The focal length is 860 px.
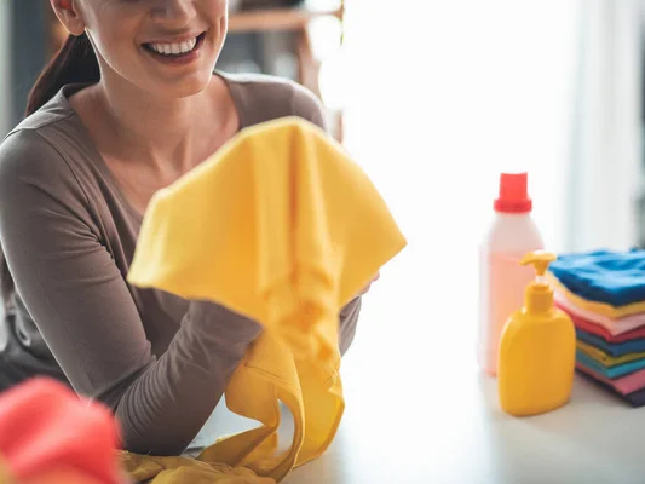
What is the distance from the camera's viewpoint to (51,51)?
2458 millimetres

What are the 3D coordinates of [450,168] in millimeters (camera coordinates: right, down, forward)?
(349, -199, 2348)

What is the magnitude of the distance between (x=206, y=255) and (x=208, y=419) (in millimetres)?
406

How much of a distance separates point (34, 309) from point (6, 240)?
0.28 feet

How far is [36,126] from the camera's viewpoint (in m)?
1.00

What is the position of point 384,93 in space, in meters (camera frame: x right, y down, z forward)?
(0.17, -0.40, 2.33)

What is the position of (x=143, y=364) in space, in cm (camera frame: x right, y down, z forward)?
(-19, 13, 93)

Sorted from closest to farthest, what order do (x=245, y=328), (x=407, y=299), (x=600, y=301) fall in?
(x=245, y=328) < (x=600, y=301) < (x=407, y=299)

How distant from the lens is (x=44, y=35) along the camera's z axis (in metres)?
2.55

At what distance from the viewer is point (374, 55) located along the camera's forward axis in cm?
229

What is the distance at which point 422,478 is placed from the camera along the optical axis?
83cm

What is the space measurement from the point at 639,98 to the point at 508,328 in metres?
1.79

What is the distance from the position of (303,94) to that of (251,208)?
2.00ft

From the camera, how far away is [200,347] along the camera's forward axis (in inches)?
32.5

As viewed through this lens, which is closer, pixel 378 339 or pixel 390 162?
pixel 378 339

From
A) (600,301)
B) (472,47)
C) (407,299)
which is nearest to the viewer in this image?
(600,301)

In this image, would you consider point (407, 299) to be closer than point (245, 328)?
No

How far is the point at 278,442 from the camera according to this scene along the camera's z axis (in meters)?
0.89

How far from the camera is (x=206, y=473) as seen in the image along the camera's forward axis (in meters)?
0.79

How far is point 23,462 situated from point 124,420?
1.36ft

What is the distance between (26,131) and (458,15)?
150 centimetres

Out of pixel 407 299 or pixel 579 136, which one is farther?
pixel 579 136

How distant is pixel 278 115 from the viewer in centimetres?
117
